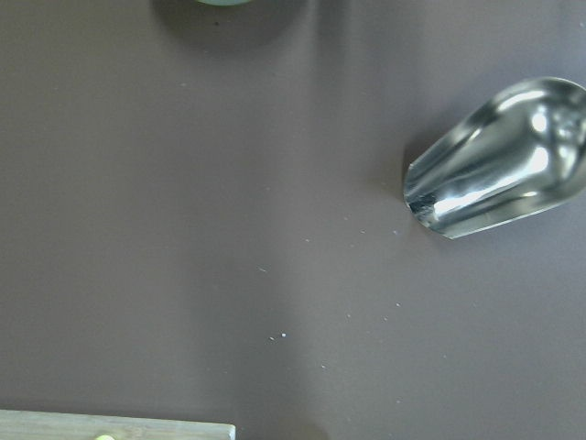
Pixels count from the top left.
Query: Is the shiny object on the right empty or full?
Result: It looks empty.
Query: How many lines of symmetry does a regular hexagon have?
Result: A regular hexagon has six lines of symmetry.
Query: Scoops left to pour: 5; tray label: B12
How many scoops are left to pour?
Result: 5 scoops
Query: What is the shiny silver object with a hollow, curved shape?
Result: It is a metal scoop.
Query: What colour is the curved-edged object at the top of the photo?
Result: Pale green
Query: How far from the metal scoop located at (499, 175) is the spot at pixel (224, 309)? I need it in mm. Number only.
Result: 255
